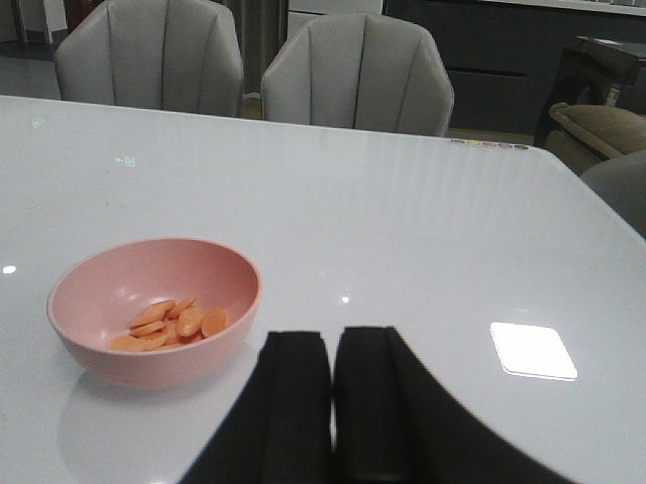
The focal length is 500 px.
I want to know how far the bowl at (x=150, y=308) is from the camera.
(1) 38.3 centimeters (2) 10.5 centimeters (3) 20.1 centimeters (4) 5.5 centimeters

(1)

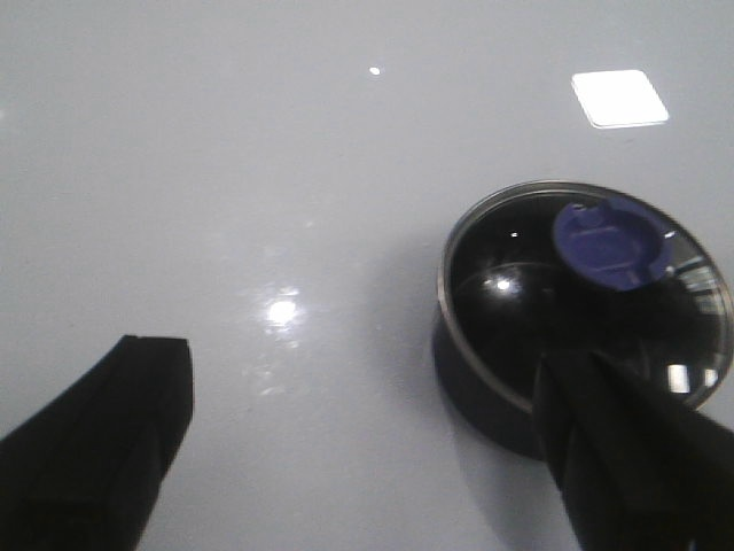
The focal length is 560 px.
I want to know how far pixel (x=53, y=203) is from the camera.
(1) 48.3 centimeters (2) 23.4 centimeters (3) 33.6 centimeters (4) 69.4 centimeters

(1)

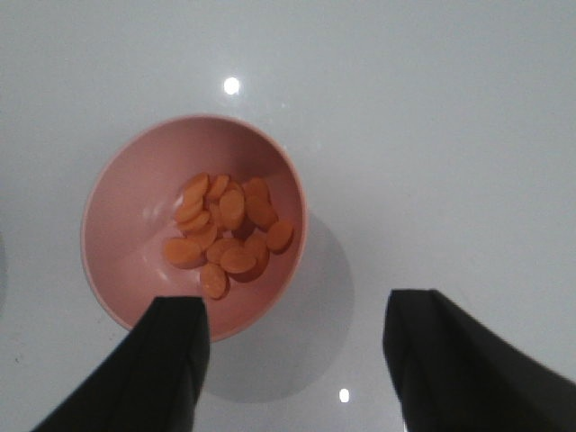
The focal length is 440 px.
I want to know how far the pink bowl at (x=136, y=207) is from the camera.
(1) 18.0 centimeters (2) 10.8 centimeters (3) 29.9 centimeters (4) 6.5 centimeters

(3)

